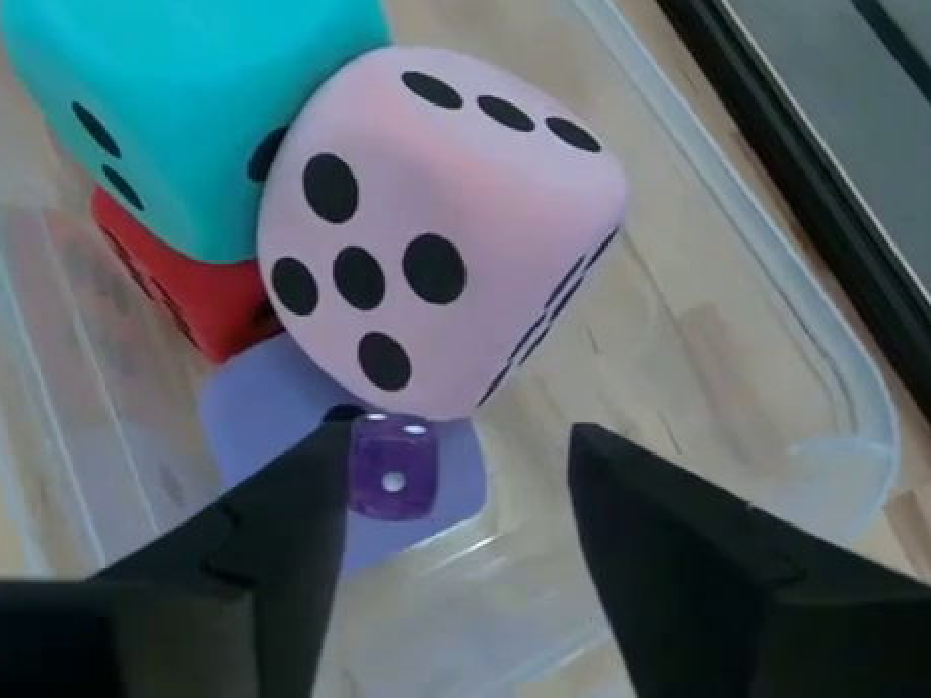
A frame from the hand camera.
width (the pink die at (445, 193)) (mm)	79
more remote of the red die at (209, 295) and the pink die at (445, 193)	red die
